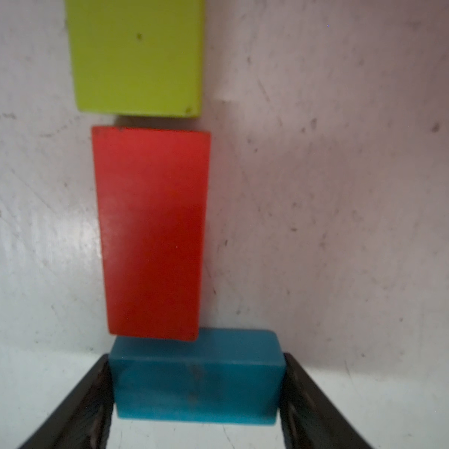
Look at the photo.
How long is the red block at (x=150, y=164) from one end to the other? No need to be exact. approx. 0.06 m
